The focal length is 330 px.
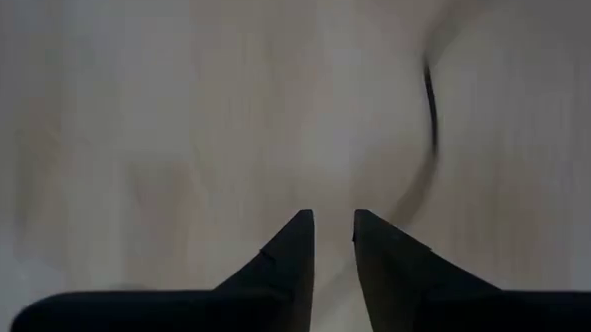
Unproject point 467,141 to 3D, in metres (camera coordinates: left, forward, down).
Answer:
(-0.073, 0.135, -0.010)

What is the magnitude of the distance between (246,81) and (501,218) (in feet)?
0.435

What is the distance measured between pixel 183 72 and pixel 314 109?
0.251 feet

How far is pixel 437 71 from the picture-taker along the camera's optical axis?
139 mm

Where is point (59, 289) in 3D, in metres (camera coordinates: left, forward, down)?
(0.148, 0.205, 0.077)

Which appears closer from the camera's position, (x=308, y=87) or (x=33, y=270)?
(x=308, y=87)

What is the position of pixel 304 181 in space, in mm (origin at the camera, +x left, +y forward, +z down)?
(-4, 157, 8)

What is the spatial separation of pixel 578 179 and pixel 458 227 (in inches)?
1.91

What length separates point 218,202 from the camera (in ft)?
0.561

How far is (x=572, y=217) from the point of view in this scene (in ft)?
0.408

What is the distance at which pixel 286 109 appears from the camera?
15.9 centimetres

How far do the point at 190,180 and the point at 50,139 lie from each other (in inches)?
4.14

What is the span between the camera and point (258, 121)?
164 millimetres

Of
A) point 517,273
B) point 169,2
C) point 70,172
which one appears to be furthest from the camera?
point 70,172

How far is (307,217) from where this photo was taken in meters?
0.097

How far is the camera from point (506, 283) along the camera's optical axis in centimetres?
13.2

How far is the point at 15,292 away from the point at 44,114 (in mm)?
119

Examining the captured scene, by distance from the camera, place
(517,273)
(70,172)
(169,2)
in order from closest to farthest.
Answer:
(517,273) < (169,2) < (70,172)

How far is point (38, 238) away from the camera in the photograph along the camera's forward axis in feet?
0.688

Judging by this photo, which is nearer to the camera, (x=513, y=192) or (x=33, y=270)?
(x=513, y=192)

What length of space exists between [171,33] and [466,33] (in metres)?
0.148

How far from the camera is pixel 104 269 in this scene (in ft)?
0.637
